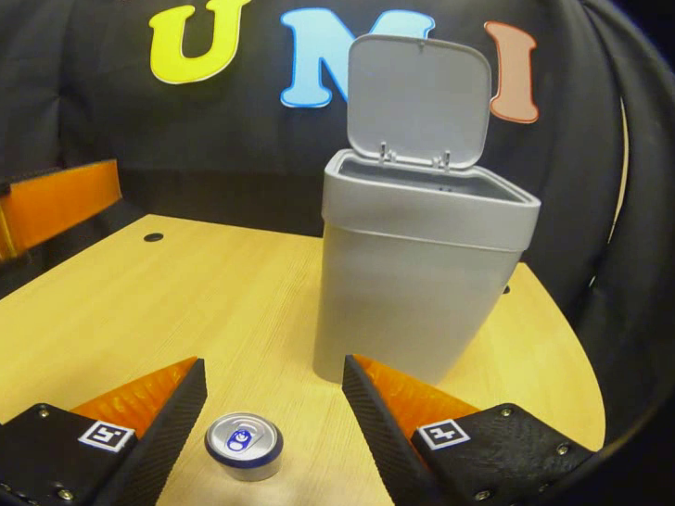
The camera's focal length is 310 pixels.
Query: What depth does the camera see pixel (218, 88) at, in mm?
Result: 567
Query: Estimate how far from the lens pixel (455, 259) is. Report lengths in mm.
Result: 227
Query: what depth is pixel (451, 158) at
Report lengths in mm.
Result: 392
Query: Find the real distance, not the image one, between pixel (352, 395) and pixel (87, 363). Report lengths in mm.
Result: 366
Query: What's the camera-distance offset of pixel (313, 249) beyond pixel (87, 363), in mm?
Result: 366
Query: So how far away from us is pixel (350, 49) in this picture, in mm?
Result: 304
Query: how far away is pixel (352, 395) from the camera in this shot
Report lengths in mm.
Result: 134
